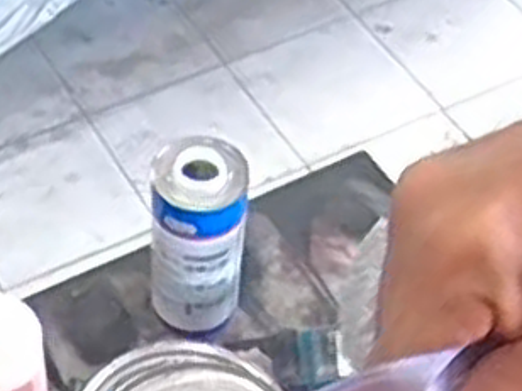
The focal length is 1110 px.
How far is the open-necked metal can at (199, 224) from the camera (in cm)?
100.9
